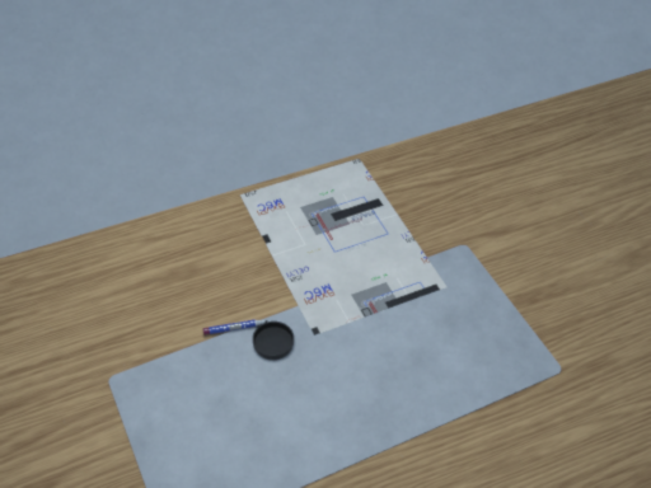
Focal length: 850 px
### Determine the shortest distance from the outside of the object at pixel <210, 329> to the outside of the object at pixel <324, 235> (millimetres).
Approximately 51 millimetres.

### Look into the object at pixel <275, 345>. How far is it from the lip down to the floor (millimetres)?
Approximately 11 millimetres.

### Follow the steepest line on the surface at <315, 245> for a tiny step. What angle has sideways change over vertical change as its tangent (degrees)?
Approximately 90°.

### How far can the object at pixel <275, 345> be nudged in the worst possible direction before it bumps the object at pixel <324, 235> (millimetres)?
Approximately 29 millimetres.

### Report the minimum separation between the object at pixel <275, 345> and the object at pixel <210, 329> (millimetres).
Approximately 6 millimetres.

